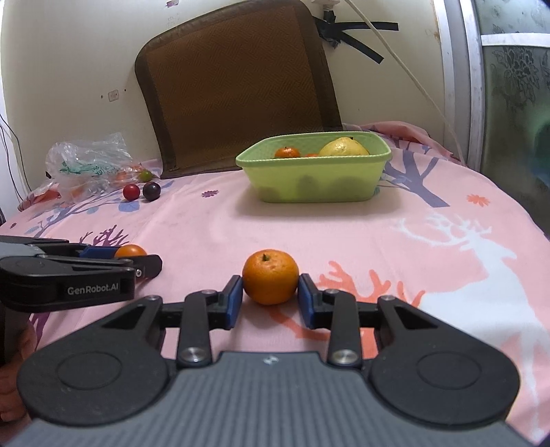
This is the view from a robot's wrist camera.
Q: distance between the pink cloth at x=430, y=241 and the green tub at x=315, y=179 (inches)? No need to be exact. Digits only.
5
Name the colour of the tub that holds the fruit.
The tub is light green.
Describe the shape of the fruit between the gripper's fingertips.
It is round, like a ball.
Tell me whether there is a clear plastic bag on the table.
Yes, a crumpled clear plastic bag is on the table.
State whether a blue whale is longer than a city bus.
Yes, a fully grown blue whale is longer than a typical city bus.
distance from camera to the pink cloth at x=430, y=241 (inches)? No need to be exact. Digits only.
7
